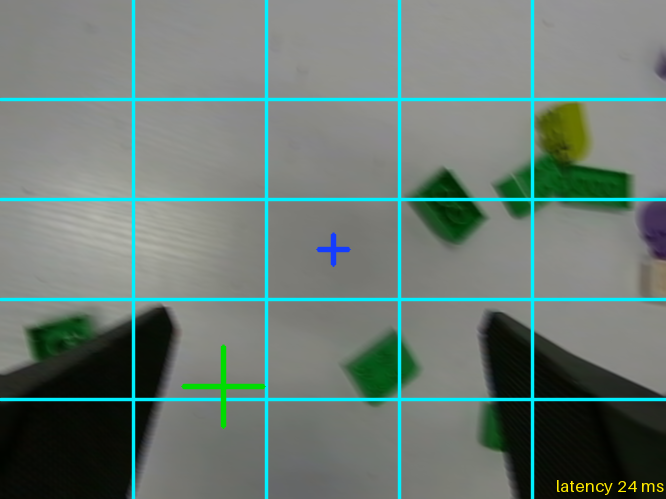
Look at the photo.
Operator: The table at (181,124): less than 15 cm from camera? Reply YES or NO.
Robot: NO.
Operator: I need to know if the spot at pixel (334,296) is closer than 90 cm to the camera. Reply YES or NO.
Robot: YES.
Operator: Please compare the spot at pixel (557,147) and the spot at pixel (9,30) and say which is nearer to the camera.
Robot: The spot at pixel (9,30).
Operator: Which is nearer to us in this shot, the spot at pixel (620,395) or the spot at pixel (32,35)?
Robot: The spot at pixel (620,395).
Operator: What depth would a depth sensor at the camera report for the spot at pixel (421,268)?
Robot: Around 40.5 cm.
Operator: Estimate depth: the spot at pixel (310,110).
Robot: Around 39.4 cm.
